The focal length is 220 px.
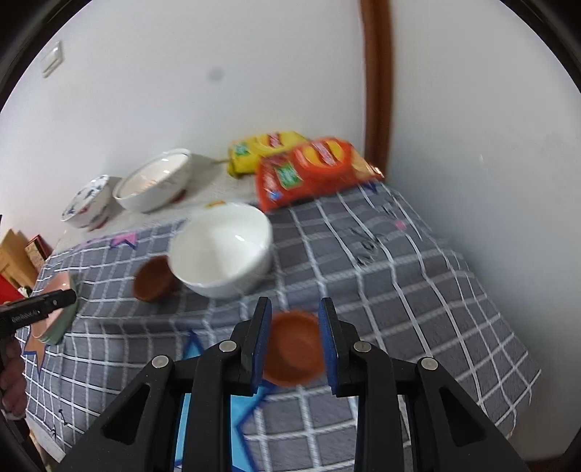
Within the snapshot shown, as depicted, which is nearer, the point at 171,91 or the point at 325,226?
the point at 325,226

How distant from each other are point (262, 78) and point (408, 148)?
370mm

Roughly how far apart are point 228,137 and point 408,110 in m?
0.42

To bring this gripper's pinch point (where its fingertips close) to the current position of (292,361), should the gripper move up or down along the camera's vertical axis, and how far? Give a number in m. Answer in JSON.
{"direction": "down", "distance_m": 0.069}

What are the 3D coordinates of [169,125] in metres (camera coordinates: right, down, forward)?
(-0.303, -0.295, 0.417)

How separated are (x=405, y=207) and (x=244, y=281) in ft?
0.91

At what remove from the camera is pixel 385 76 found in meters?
0.37

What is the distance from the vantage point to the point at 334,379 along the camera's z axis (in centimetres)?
6.3

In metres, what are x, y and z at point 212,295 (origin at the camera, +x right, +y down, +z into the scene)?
(-0.085, 0.049, 0.217)

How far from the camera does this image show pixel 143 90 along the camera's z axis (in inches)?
13.11

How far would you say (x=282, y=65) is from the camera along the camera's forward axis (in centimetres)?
38.0

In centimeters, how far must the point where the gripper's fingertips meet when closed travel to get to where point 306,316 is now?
7.8

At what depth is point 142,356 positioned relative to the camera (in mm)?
199

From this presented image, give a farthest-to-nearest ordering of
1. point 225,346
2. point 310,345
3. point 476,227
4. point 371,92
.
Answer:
point 371,92, point 476,227, point 310,345, point 225,346

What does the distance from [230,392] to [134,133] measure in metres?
0.61

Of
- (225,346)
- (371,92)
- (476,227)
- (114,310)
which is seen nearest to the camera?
(225,346)

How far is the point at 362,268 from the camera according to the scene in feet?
0.78

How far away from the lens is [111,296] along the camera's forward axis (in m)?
0.26

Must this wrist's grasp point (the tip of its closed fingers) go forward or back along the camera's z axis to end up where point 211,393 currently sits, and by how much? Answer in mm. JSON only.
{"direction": "back", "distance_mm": 76}

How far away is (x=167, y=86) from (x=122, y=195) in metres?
0.27

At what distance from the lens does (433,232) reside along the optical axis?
1.098 ft

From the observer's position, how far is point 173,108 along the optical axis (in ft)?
1.28

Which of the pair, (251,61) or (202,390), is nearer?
(202,390)

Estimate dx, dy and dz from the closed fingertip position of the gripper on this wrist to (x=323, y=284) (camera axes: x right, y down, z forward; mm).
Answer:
(29, 3, 103)

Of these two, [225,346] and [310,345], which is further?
[310,345]

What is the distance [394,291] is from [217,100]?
515 millimetres

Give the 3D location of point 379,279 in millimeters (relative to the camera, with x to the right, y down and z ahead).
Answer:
(95, 36, 238)
